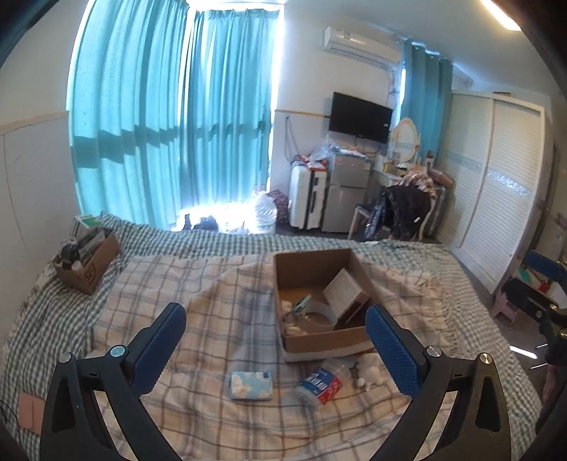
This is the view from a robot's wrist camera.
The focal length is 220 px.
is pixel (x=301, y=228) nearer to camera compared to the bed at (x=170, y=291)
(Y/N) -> N
